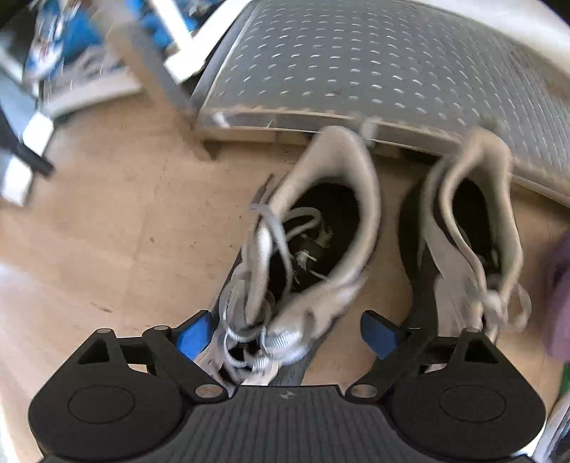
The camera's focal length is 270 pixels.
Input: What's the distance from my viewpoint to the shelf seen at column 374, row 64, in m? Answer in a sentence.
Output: The shelf seen at column 374, row 64 sits 0.263 metres from the camera.
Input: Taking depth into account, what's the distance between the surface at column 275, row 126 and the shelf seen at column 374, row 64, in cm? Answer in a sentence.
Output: The distance from the surface at column 275, row 126 to the shelf seen at column 374, row 64 is 16.0 centimetres.
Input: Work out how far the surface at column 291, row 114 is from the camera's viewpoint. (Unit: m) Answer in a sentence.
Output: The distance from the camera to the surface at column 291, row 114 is 0.254 metres.
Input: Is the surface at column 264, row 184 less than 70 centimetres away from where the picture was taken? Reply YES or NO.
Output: YES
